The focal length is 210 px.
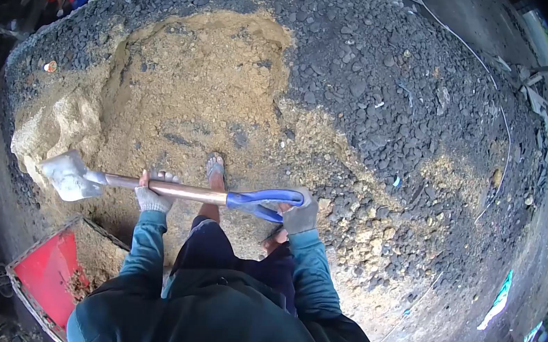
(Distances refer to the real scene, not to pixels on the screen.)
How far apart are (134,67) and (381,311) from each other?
245.8 centimetres

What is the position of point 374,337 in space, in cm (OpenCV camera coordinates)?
(98.9, 154.4, 137.4)

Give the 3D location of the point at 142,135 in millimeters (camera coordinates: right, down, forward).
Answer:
(-822, -235, 1140)

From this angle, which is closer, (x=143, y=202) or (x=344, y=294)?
(x=143, y=202)

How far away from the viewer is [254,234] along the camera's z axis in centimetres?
123.1

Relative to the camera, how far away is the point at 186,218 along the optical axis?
1.229 m

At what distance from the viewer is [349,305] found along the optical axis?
1.271 metres

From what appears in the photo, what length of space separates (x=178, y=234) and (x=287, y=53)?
1.204m

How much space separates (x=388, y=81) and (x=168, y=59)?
3.626ft

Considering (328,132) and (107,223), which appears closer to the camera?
(328,132)

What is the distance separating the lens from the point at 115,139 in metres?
1.024

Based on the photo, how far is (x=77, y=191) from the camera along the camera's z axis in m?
0.569

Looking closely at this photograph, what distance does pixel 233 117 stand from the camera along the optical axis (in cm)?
118.3

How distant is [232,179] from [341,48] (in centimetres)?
90.6

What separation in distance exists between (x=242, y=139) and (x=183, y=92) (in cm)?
45.6

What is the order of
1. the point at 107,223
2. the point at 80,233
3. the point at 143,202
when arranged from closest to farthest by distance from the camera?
the point at 143,202 → the point at 80,233 → the point at 107,223

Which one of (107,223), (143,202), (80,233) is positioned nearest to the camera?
(143,202)

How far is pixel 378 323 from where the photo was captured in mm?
1300

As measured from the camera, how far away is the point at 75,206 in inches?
37.21

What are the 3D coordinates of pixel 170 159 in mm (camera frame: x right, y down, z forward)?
(-641, -77, 1209)

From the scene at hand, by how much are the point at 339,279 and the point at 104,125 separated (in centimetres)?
177.2

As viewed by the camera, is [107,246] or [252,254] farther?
[252,254]

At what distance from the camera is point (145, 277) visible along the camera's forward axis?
313 millimetres
